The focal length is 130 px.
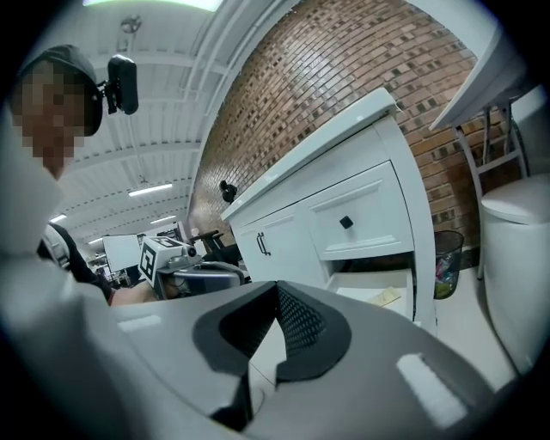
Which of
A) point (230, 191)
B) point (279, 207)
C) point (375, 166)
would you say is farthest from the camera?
point (230, 191)

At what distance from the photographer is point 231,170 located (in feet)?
5.528

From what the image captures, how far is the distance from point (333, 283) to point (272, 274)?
35.8 cm

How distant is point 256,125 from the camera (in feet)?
3.689

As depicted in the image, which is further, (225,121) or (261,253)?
(225,121)

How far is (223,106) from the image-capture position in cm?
148.8

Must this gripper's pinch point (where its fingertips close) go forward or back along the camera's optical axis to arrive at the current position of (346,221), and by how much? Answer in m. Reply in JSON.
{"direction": "forward", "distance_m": 0.215}

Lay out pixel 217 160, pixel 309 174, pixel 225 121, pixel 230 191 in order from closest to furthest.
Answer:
pixel 309 174
pixel 230 191
pixel 225 121
pixel 217 160

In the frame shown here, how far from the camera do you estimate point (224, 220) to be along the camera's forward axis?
89.2 cm

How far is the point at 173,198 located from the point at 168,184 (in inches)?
25.74

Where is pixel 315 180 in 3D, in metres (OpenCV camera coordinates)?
(0.120, -0.114, 0.374)

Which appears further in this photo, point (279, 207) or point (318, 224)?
point (279, 207)

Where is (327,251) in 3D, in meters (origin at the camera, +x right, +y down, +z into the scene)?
(0.169, 0.107, 0.401)

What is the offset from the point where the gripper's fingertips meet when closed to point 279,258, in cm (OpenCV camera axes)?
(2.5, 13.6, 49.5)

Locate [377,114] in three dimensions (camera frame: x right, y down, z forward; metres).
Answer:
(0.216, -0.221, 0.188)

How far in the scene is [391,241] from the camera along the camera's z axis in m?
0.255

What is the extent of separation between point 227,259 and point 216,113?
2.199 meters

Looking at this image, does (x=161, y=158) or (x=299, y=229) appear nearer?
(x=299, y=229)

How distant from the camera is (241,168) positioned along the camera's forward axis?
1.498 meters

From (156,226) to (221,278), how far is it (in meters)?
5.587

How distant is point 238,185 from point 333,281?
1558mm

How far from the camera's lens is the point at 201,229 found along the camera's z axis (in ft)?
13.515

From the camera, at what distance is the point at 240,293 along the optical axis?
0.247 ft

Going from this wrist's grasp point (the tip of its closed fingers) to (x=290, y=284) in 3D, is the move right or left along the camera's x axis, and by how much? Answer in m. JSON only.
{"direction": "right", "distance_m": 0.019}

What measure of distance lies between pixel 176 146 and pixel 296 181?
132.88 inches

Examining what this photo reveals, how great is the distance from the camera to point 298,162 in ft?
1.187

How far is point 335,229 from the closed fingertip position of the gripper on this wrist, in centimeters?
31.8
